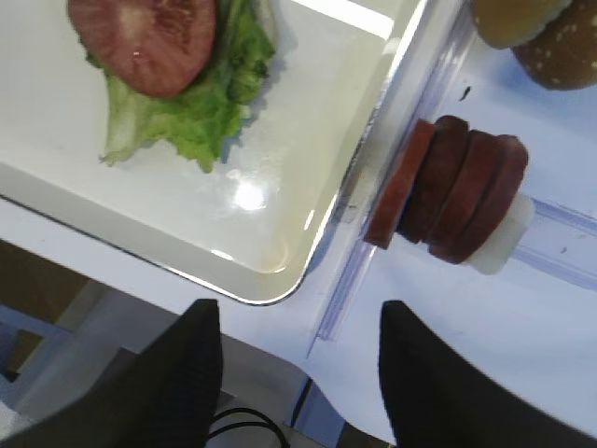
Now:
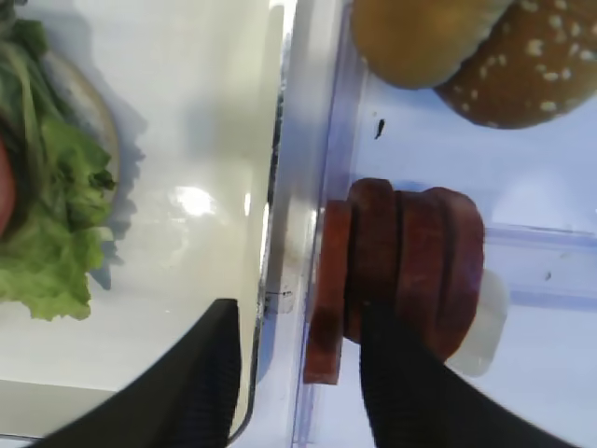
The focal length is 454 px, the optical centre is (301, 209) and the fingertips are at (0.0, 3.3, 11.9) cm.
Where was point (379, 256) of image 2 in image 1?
[447, 158]
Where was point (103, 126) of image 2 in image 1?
[271, 34]
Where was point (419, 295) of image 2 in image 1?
[468, 190]
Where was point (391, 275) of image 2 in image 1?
[452, 175]
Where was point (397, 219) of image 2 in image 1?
[467, 141]
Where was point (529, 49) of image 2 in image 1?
[593, 21]
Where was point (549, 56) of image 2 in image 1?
out of view
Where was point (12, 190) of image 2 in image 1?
[209, 51]
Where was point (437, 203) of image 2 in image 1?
[498, 138]
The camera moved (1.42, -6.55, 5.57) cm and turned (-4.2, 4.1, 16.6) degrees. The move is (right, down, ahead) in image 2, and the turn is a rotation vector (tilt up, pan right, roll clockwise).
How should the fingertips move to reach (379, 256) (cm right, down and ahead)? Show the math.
In image 1: (447, 158)
Lens distortion: small
Without the rotation = (447, 158) rotated by (4.2, -4.1, -16.6) degrees = (389, 91)
Disparity in y = 91 - 256 = -165 px
Pixels from centre = 91 - 209 = -118 px
Depth = (focal length × move down - pixels from centre × move ahead) / disparity = (454 × (-6.55) - (-118) × 5.57) / (-165) = (-2973.7 - (-657.26)) / (-165) = -2316.44 / (-165) = 14.0 cm
Right of the camera = (x - centre x) × depth / focal length = (379 - 301) × 14.0 / 454 = 2.4 cm
Down from the camera = (y - centre y) × depth / focal length = (256 - 209) × 14.0 / 454 = 1.4 cm
From the fingertips = (right, down, depth) - fingertips = (2.4, 1.4, 14.0) - (0.0, 3.3, 11.9) = (2.4, -1.9, 2.1) cm
Between the fingers? no
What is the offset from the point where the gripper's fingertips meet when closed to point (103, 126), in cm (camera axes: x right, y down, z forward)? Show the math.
In image 1: (271, 34)
Lens distortion: small
Without the rotation = (271, 34) rotated by (4.2, -4.1, -16.6) degrees = (181, 14)
Disparity in y = 14 - 126 = -112 px
Pixels from centre = 14 - 209 = -195 px
Depth = (focal length × move down - pixels from centre × move ahead) / disparity = (454 × (-6.55) - (-195) × 5.57) / (-112) = (-2973.7 - (-1086.15)) / (-112) = -1887.55 / (-112) = 16.9 cm
Right of the camera = (x - centre x) × depth / focal length = (103 - 301) × 16.9 / 454 = -7.4 cm
Down from the camera = (y - centre y) × depth / focal length = (126 - 209) × 16.9 / 454 = -3.1 cm
From the fingertips = (right, down, depth) - fingertips = (-7.4, -3.1, 16.9) - (0.0, 3.3, 11.9) = (-7.4, -6.4, 5.0) cm
Between the fingers? no
